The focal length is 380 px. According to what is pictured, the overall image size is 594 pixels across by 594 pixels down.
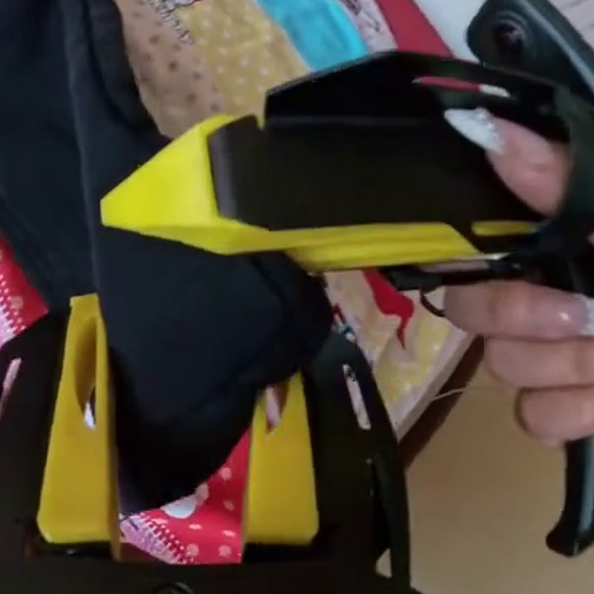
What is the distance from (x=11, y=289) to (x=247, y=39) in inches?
13.36

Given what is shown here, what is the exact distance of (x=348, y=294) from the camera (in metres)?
0.336

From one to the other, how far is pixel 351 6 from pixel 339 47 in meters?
0.112

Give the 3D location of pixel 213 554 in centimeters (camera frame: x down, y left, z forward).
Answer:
(16.5, 4.5, 20.5)

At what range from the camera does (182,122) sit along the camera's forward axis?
0.287m

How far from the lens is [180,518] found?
20.0cm

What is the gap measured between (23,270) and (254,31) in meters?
0.345

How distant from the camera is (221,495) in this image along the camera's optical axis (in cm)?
21.5

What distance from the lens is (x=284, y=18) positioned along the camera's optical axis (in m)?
0.385

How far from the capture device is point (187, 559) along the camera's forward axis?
199 millimetres

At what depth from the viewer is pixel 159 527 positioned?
0.642ft

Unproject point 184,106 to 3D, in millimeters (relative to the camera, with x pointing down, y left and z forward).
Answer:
(-166, 89, 294)

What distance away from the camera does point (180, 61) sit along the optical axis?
0.978 ft

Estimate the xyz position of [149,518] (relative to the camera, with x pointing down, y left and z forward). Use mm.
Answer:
(137, 83, 196)

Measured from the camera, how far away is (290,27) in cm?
38.8
